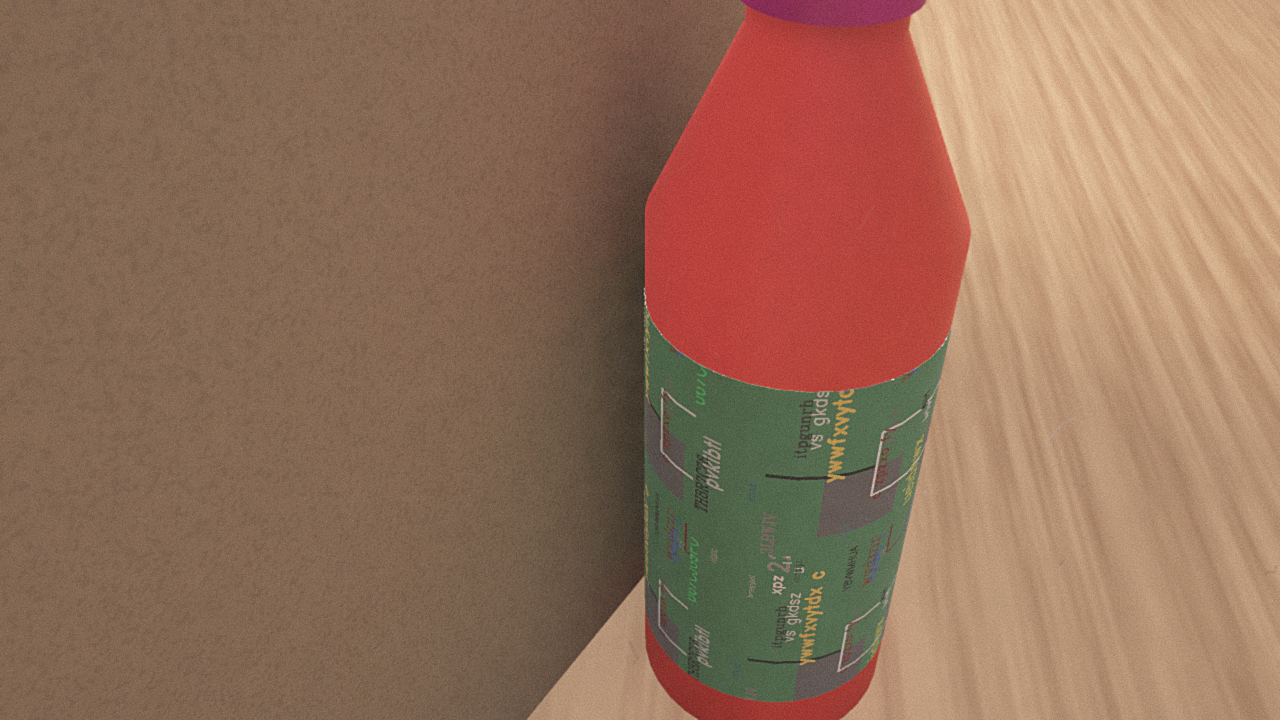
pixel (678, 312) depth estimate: 18.7 centimeters
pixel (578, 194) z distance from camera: 19.3 centimeters
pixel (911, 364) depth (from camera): 18.6 centimeters
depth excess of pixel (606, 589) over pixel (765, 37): 10.1 centimeters
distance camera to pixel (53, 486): 12.0 centimeters
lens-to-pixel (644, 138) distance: 20.7 centimeters
